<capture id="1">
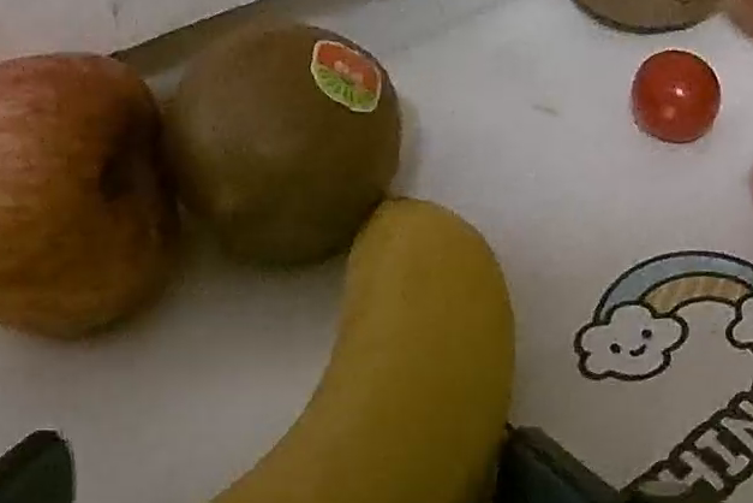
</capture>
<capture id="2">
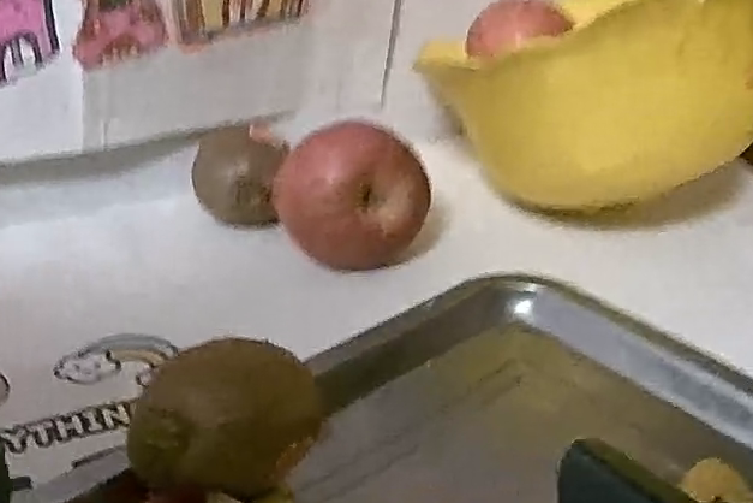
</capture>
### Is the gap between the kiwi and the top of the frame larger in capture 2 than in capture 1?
yes

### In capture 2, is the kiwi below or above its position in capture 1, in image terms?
below

